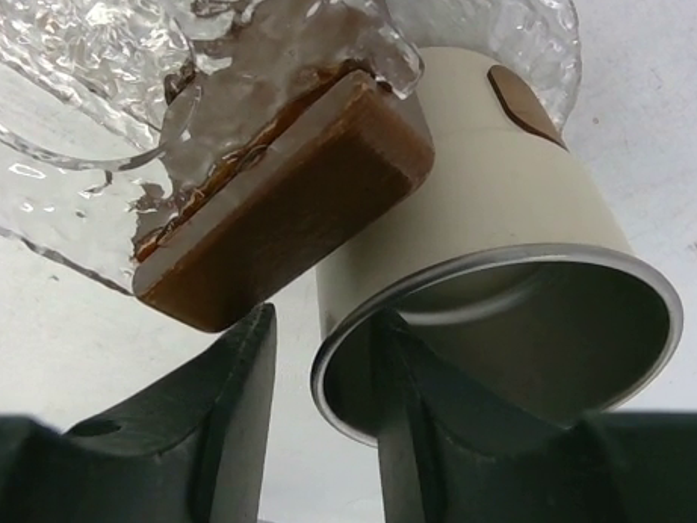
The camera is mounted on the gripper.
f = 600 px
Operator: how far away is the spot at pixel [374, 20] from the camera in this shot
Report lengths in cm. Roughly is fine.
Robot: Depth: 8 cm.
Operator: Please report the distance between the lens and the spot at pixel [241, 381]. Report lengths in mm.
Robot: 93 mm from the camera.
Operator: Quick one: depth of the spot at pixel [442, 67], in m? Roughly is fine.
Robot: Approximately 0.15 m.
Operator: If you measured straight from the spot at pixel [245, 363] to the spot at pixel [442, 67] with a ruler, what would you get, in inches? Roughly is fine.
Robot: ~4 in
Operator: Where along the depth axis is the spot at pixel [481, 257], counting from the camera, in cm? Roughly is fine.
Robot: About 10 cm from the camera.
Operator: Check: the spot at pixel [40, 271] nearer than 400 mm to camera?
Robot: yes
